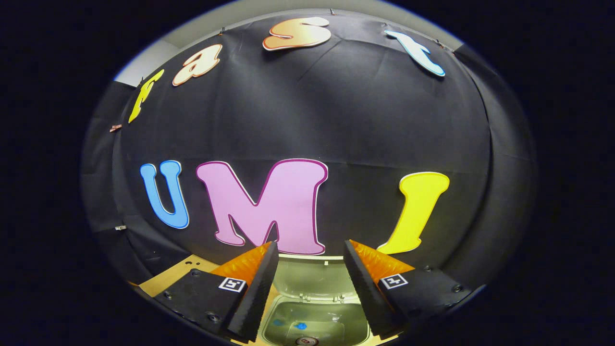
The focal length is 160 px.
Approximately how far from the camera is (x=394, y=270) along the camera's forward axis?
2.98 inches

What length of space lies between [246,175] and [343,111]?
0.27 m

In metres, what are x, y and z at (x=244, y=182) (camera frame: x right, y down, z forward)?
(-0.148, 0.009, 0.346)

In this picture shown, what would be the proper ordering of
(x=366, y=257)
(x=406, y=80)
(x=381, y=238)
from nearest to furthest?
(x=366, y=257), (x=406, y=80), (x=381, y=238)

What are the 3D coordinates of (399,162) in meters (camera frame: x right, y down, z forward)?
(0.199, -0.041, 0.293)

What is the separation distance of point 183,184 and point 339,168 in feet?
1.52

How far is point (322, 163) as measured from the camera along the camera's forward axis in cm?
31.6

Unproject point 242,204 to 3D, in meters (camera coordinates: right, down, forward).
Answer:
(-0.164, 0.073, 0.362)

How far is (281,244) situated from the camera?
0.39 m

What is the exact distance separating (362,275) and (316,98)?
13.22 inches

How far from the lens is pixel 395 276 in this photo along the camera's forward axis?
6.2 cm

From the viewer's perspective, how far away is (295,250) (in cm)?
39.4

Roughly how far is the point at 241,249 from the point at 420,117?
67.0 cm

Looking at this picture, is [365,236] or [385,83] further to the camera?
[365,236]

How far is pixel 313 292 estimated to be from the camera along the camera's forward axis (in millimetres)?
225

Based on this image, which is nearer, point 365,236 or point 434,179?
point 434,179

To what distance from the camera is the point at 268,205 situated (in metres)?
0.35

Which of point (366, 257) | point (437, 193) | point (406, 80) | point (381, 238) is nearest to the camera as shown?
point (366, 257)

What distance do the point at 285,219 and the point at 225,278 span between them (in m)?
0.30

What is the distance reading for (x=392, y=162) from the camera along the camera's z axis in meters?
0.30

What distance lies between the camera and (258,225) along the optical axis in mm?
377

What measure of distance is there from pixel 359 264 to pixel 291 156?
0.27 m
